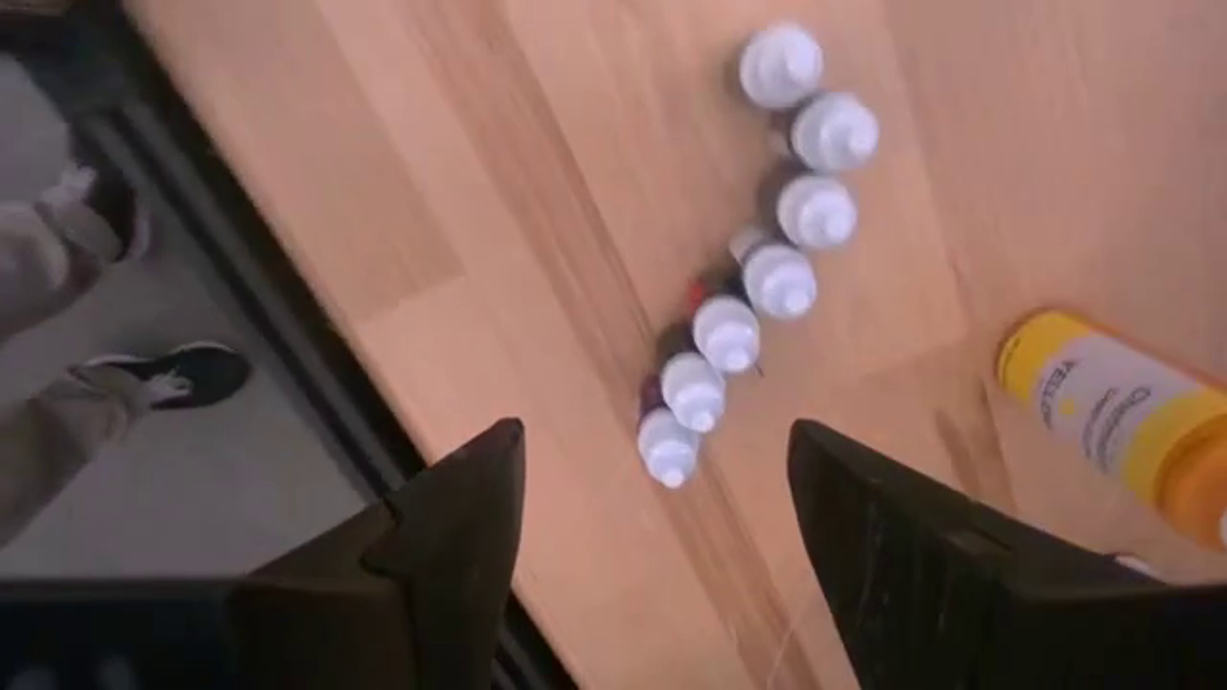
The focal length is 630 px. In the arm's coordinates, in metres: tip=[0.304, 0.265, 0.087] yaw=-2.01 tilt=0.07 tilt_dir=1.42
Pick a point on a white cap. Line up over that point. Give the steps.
White cap: at (725, 324)
Going straight down, the gripper lands at: (665, 293)
Error right in the picture ~ 0.015 m
Error up in the picture ~ 0.003 m
Picture right, in the arm's axes = (cos(yaw), sin(yaw)) = (cos(-2.01), sin(-2.01)) = (-0.425, -0.905)
Picture up, in the arm's axes = (-sin(yaw), cos(yaw)) = (0.905, -0.425)
Move = error right * picture right + error up * picture up = 0.015 * (-0.425, -0.905) + 0.003 * (0.905, -0.425) = (-0.004, -0.015) m
Target = tip + move = (0.304, 0.265) + (-0.004, -0.015) = (0.300, 0.250) m
Length of the move = sqrt((-0.004)**2 + (-0.015)**2) = 0.016 m
Lined up to begin with (within 0.02 m)? 0.016 < 0.02, so yes
